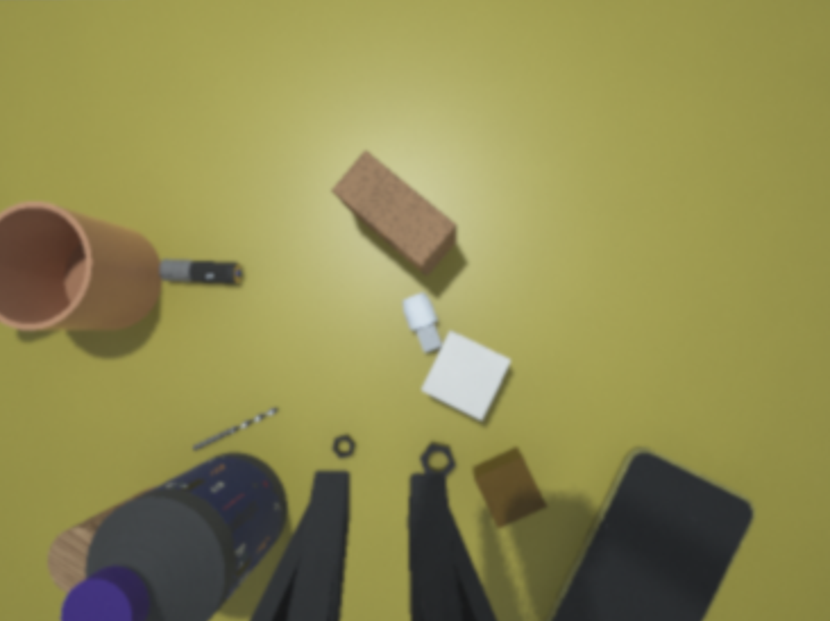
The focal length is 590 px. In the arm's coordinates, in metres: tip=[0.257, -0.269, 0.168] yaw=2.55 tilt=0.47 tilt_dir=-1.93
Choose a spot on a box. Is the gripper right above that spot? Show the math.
Box: pixel (395, 211)
Going straight down, the gripper lands at: (435, 374)
Error right in the picture ≈ -0.023 m
Error up in the picture ≈ 0.086 m
Picture right, in the arm's axes = (cos(yaw), sin(yaw)) = (cos(2.55), sin(2.55)) = (-0.830, 0.558)
Picture up, in the arm's axes = (-sin(yaw), cos(yaw)) = (-0.558, -0.830)
Move = error right × picture right + error up × picture up = -0.023 × (-0.830, 0.558) + 0.086 × (-0.558, -0.830) = (-0.029, -0.084) m
Target = tip + move = (0.257, -0.269) + (-0.029, -0.084) = (0.228, -0.353) m
Distance to move = √((-0.029)² + (-0.084)²) = 0.089 m
Lined up (within 0.02 m)? 0.089 ≥ 0.02, so no
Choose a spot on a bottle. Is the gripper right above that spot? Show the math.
Bottle: pixel (175, 556)
Going straight down, the gripper lands at: (435, 374)
Error right in the picture ≈ -0.110 m
Error up in the picture ≈ -0.077 m
Picture right, in the arm's axes = (cos(yaw), sin(yaw)) = (cos(2.55), sin(2.55)) = (-0.830, 0.558)
Picture up, in the arm's axes = (-sin(yaw), cos(yaw)) = (-0.558, -0.830)
Move = error right × picture right + error up × picture up = -0.110 × (-0.830, 0.558) + (-0.077) × (-0.558, -0.830) = (0.134, 0.003) m
Target = tip + move = (0.257, -0.269) + (0.134, 0.003) = (0.391, -0.266) m
Distance to move = √(0.134² + 0.003²) = 0.134 m
Lined up (within 0.02 m)? 0.134 ≥ 0.02, so no
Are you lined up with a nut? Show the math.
Nut: pixel (443, 449)
Going straight down, the gripper lands at: (435, 374)
Error right in the picture ≈ 0.004 m
Error up in the picture ≈ -0.048 m
Picture right, in the arm's axes = (cos(yaw), sin(yaw)) = (cos(2.55), sin(2.55)) = (-0.830, 0.558)
Picture up, in the arm's axes = (-sin(yaw), cos(yaw)) = (-0.558, -0.830)
Move = error right × picture right + error up × picture up = 0.004 × (-0.830, 0.558) + (-0.048) × (-0.558, -0.830) = (0.023, 0.042) m
Target = tip + move = (0.257, -0.269) + (0.023, 0.042) = (0.280, -0.227) m
Distance to move = √(0.023² + 0.042²) = 0.048 m
Lined up (within 0.02 m)? 0.048 ≥ 0.02, so no
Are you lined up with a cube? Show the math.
Cube: pixel (466, 375)
Going straight down, the gripper lands at: (435, 374)
Error right in the picture ≈ 0.017 m
Error up in the picture ≈ 0.000 m
Picture right, in the arm's axes = (cos(yaw), sin(yaw)) = (cos(2.55), sin(2.55)) = (-0.830, 0.558)
Picture up, in the arm's axes = (-sin(yaw), cos(yaw)) = (-0.558, -0.830)
Move = error right × picture right + error up × picture up = 0.017 × (-0.830, 0.558) + 0.000 × (-0.558, -0.830) = (-0.014, 0.009) m
Target = tip + move = (0.257, -0.269) + (-0.014, 0.009) = (0.243, -0.260) m
Distance to move = √((-0.014)² + 0.009²) = 0.017 m
Lined up (within 0.02 m)? 0.017 < 0.02, so yes
